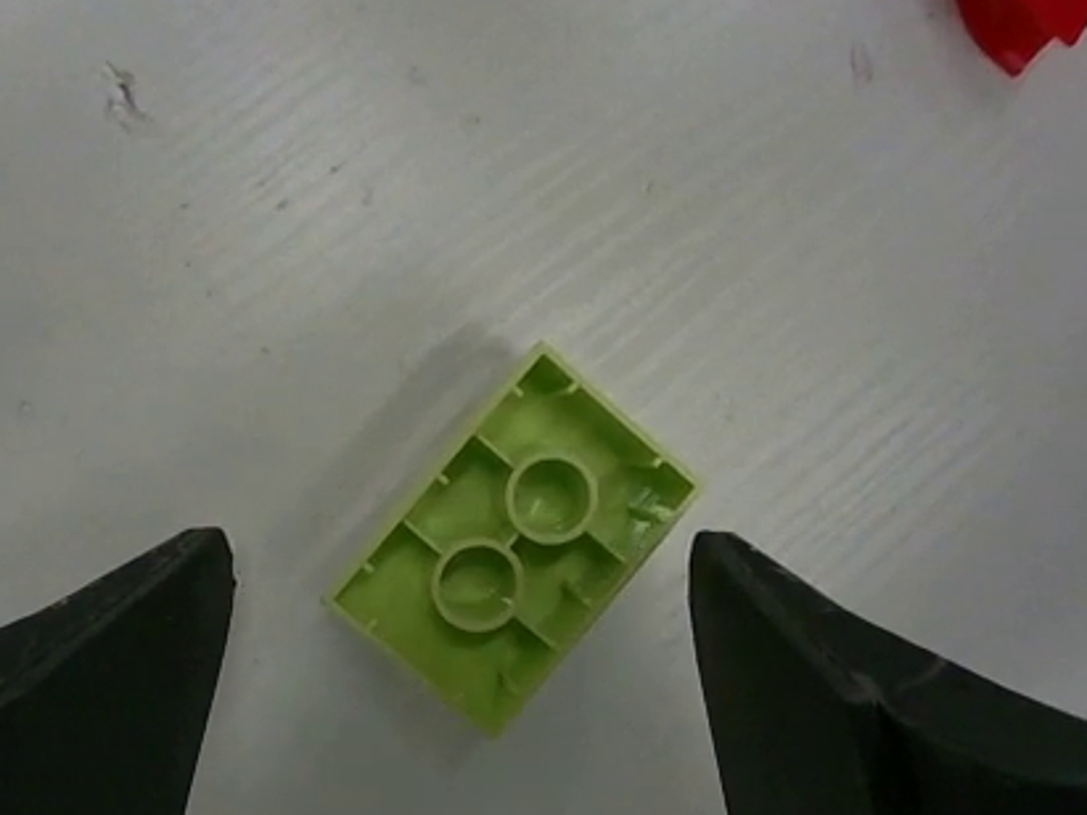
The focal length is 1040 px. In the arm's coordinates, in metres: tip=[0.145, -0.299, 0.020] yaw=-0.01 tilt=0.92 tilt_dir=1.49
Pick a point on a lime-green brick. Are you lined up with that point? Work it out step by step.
Lime-green brick: at (509, 541)
Where the gripper would land if it went straight down: (474, 553)
Error right in the image ≈ 0.004 m
Error up in the image ≈ 0.002 m
Image right, in the arm's axes = (cos(yaw), sin(yaw)) = (cos(-0.01), sin(-0.01)) = (1.000, -0.010)
Image up, in the arm's axes = (-sin(yaw), cos(yaw)) = (0.010, 1.000)
Move = error right × image right + error up × image up = 0.004 × (1.000, -0.010) + 0.002 × (0.010, 1.000) = (0.004, 0.002) m
Target = tip + move = (0.145, -0.299) + (0.004, 0.002) = (0.149, -0.297) m
Length of the move = √(0.004² + 0.002²) = 0.004 m
Lined up (within 0.02 m)? 0.004 < 0.02, so yes
